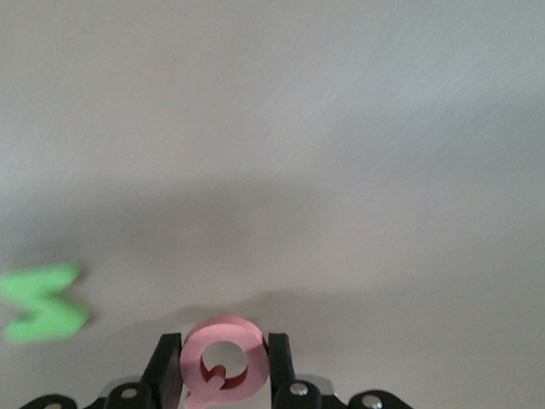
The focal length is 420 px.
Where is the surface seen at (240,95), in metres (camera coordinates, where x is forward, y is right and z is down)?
(0.175, -0.014, -0.046)

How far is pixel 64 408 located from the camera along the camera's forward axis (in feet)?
0.34

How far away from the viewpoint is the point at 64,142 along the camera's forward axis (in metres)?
0.17

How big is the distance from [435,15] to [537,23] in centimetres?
4.3

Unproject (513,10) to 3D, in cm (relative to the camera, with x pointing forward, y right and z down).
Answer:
(17.7, 10.0, -8.1)

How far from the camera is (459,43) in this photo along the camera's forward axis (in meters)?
0.18

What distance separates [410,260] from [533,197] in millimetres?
59

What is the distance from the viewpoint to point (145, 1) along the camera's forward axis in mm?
170

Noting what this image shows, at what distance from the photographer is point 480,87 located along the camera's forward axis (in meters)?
0.18

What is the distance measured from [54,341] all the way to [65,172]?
0.251 ft

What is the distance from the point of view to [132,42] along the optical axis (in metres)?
0.17

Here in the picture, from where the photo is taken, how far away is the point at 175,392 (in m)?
0.14

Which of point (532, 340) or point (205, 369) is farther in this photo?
point (532, 340)

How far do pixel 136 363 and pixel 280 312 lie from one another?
69mm

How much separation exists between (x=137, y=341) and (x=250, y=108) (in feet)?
0.37

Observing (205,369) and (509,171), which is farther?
(509,171)

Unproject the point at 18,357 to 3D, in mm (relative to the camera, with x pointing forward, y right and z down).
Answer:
(183, -115, 70)

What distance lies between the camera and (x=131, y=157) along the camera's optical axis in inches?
6.93

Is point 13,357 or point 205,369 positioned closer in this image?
point 205,369

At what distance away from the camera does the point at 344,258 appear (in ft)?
0.60

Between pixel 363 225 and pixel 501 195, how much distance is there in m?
0.06
